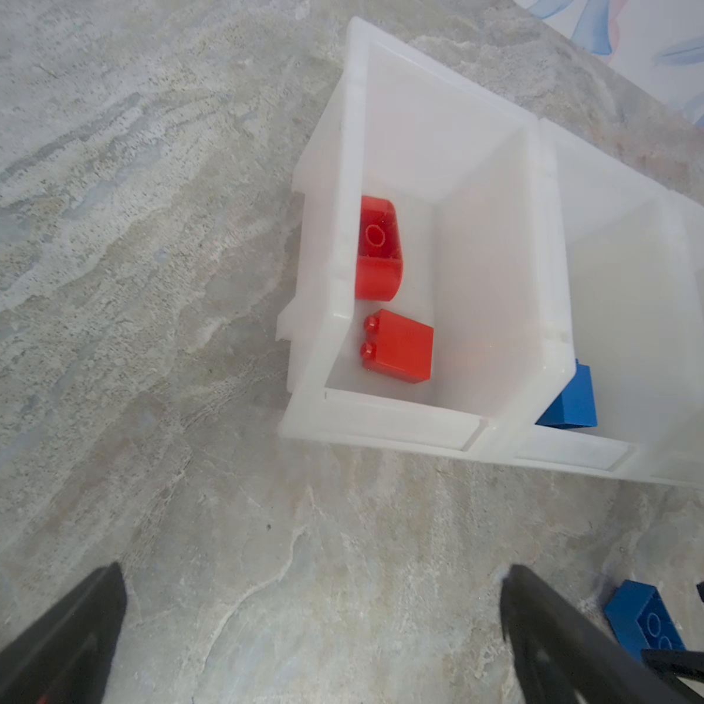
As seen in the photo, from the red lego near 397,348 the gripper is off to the left.
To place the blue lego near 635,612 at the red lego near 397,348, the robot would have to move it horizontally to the left in the image.
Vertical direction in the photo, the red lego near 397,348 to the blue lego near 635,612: down.
